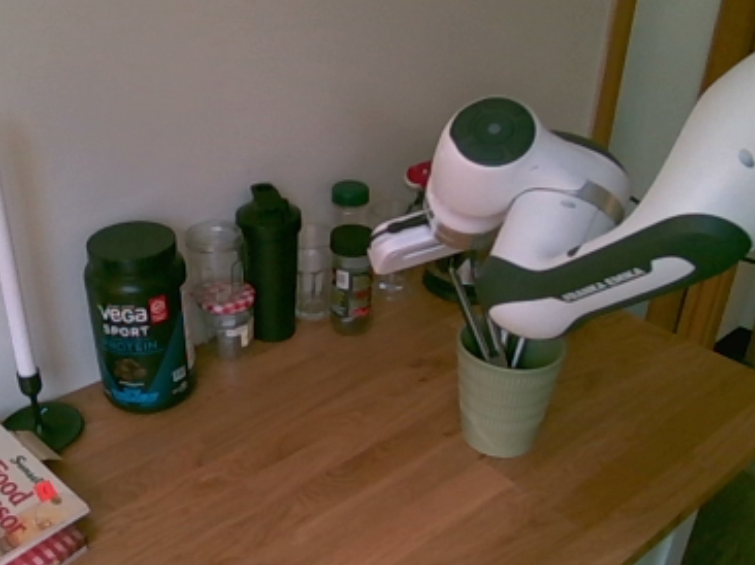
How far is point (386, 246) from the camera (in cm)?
85.7
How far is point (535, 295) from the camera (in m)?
0.671
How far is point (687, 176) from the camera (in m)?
0.538
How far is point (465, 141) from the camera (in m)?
0.694
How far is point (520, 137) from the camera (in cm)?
68.2
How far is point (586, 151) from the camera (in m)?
0.714
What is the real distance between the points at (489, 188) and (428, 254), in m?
0.199
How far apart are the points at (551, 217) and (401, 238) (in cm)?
18.8
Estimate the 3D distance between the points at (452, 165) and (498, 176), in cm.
4.0
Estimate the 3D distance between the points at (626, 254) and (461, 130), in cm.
18.5
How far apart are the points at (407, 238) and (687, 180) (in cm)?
34.4
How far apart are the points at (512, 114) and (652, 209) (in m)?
0.170
